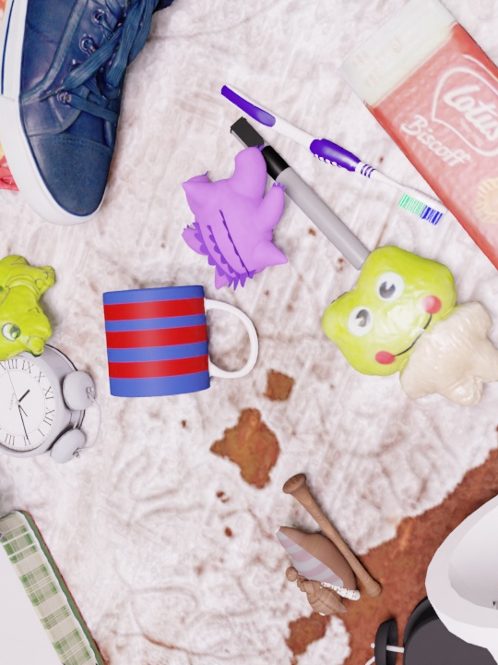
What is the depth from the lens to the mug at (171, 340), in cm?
62.5
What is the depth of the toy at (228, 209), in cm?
60.2
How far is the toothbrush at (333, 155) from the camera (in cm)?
59.0
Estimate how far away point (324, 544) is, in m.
0.58
